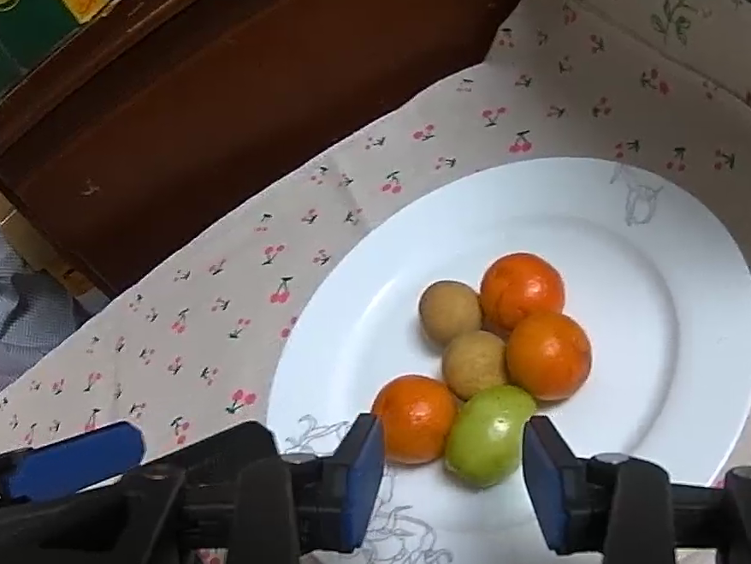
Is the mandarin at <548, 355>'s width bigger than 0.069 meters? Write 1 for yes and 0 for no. 0
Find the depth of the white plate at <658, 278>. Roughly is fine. 0.24 meters
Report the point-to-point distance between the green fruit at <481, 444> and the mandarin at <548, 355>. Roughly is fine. 0.04 meters
